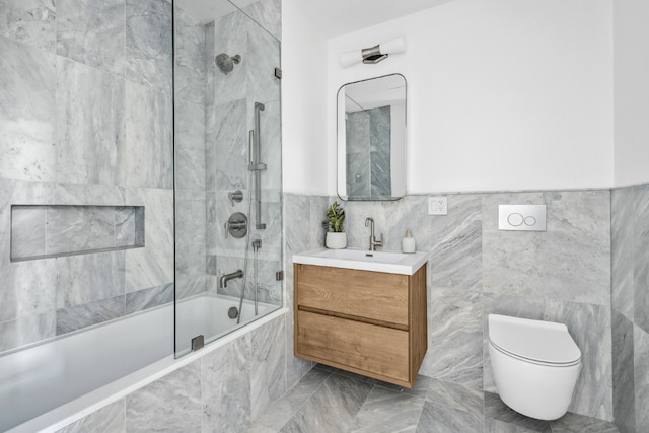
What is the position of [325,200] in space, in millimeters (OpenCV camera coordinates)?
(4, -125, 2332)

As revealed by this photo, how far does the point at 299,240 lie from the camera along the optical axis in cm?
203

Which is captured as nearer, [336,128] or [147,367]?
[147,367]

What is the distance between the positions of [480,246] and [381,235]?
2.09ft

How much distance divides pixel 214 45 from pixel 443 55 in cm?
144

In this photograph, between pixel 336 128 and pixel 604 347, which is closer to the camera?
pixel 604 347

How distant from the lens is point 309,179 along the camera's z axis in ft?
7.07

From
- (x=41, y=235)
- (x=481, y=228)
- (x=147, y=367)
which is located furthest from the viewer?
(x=481, y=228)

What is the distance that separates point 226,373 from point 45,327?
922 mm

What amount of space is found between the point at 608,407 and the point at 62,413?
245 cm

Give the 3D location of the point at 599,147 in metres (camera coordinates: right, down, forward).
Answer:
(1.49, -0.37, 1.64)

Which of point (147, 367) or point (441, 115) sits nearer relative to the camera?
point (147, 367)

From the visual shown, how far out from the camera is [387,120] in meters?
2.17

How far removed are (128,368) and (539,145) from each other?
260cm

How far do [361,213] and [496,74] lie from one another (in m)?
1.23

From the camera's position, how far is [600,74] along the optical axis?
1.64 meters

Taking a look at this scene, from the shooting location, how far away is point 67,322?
1.55m

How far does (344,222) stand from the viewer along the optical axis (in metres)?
2.34

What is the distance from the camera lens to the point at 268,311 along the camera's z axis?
180 cm

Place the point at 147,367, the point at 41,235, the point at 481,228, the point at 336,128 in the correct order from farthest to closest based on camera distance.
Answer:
the point at 336,128
the point at 481,228
the point at 41,235
the point at 147,367

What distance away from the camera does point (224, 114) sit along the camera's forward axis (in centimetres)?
156

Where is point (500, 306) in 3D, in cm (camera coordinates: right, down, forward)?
(106, 55, 183)

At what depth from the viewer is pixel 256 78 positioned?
1.76 m
